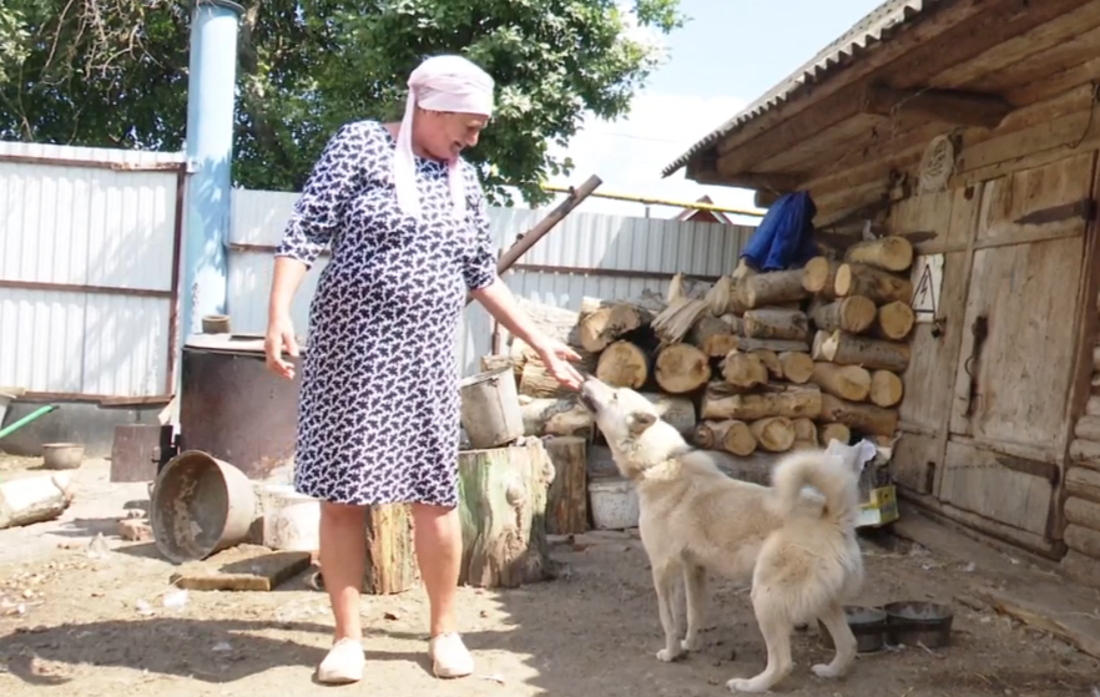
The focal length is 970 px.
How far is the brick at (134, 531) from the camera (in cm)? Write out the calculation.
Edge pixels: (118, 529), (151, 529)
Physical size ≈ 18.7 cm
Size in the image = 151 − 118 = 33 px
Depth = focal length × physical size ÷ size in the image = 970 × 18.7 ÷ 33 = 549.7 cm
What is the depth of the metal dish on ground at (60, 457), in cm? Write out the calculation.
Edge pixels: (42, 455), (84, 455)
Physical size ≈ 33.5 cm
Size in the image = 84 − 42 = 42 px
Depth = focal length × physical size ÷ size in the image = 970 × 33.5 ÷ 42 = 773.7 cm
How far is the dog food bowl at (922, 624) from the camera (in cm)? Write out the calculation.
Edge pixels: (886, 619), (952, 625)
Physical size ≈ 27.5 cm
Size in the image = √((952 − 886)² + (625 − 619)²) = 66 px
Depth = focal length × physical size ÷ size in the image = 970 × 27.5 ÷ 66 = 404.2 cm
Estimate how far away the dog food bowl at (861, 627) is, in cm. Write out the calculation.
Edge pixels: (818, 625), (887, 625)
Physical size ≈ 28.4 cm
Size in the image = 887 − 818 = 69 px
Depth = focal length × physical size ÷ size in the image = 970 × 28.4 ÷ 69 = 399.2 cm
